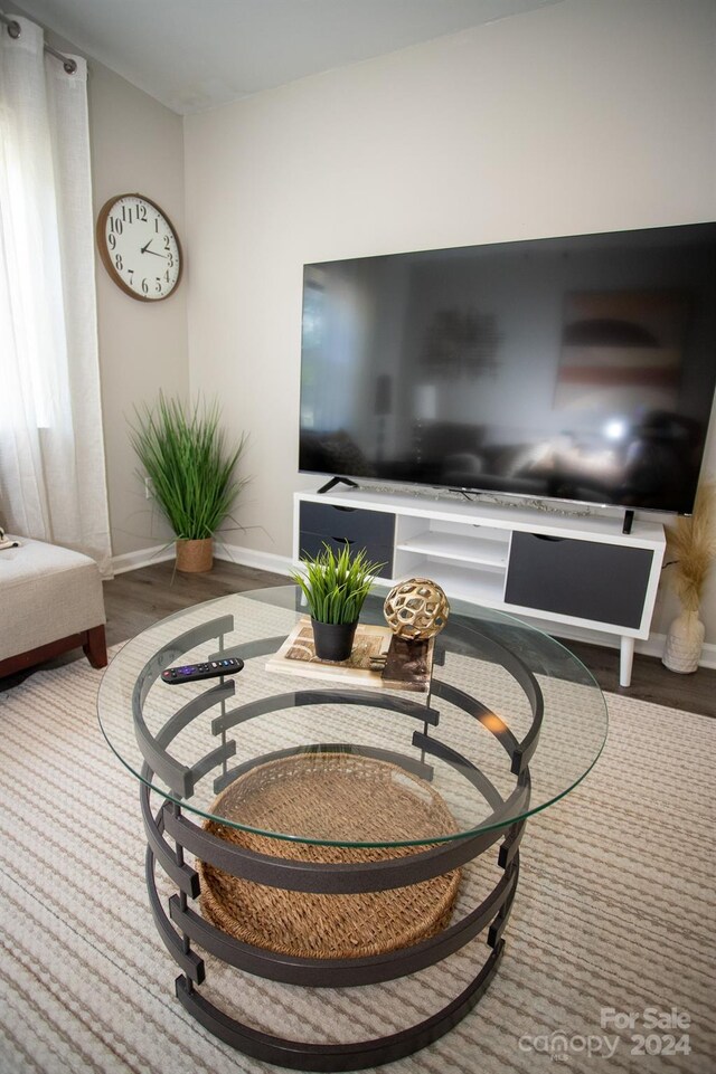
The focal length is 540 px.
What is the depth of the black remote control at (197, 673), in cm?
112.7
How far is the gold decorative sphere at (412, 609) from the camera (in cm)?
120.7
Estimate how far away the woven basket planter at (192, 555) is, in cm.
316.0
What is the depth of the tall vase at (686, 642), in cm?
217.0
